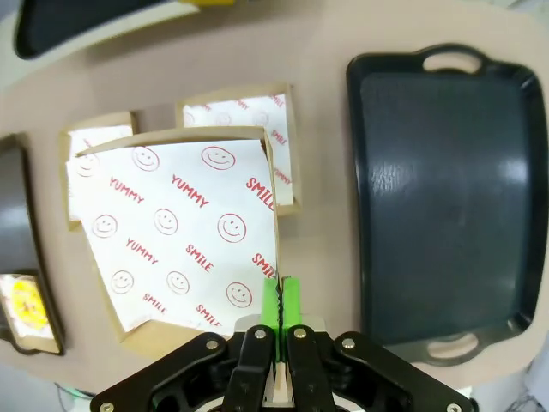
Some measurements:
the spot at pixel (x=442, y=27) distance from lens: 313 mm
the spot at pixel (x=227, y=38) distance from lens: 341 mm
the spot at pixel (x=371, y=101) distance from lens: 336 mm
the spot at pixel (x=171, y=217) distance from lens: 160 mm
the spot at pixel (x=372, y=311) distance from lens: 378 mm
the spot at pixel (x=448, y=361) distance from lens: 352 mm
